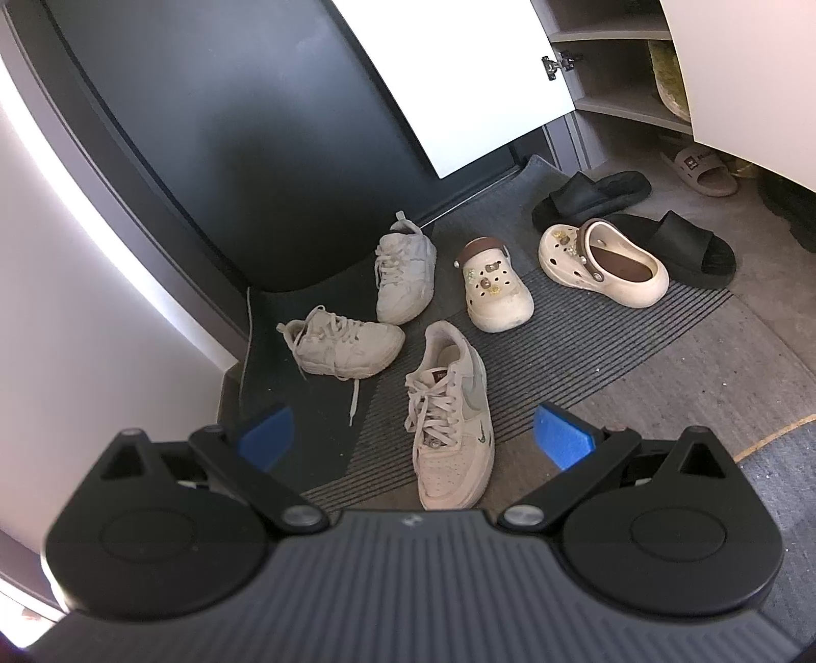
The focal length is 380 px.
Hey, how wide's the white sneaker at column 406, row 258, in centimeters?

12.0 cm.

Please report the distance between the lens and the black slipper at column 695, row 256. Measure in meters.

0.471 m.

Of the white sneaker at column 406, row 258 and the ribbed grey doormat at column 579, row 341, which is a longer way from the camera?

The white sneaker.

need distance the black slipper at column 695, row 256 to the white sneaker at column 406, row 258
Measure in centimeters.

52.8 cm.

